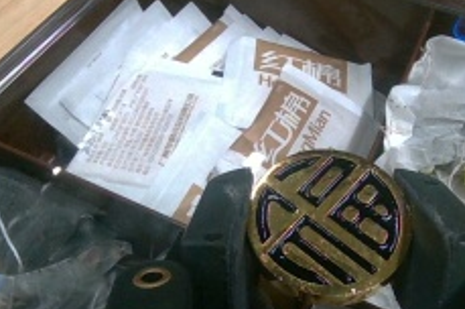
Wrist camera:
Would the round gold medallion be on the right or left hand side of a person facing the camera head-on?
[a] left [b] right
a
If a horizontal line sweeps up the photo from its bottom edge, which would it touch first, the round gold medallion or the white packet at (256, 57)?
[a] the round gold medallion [b] the white packet
a
From this camera angle, which side of the white packet at (256, 57) should you avoid searching to find the round gold medallion: right or left?
[a] left [b] right
a
Assuming they are the same real size, which would fill more of this camera's frame, the round gold medallion or the white packet at (256, 57)?
[a] the white packet [b] the round gold medallion
b
Cutting a taut straight cable from the camera to each object, which object, the round gold medallion or the white packet at (256, 57), gets the shorter cable?
[a] the round gold medallion [b] the white packet
a
Reading the photo as a north-up map, which of the round gold medallion or the white packet at (256, 57) would you reach first when walking in from its southern edge?
[a] the round gold medallion [b] the white packet
a
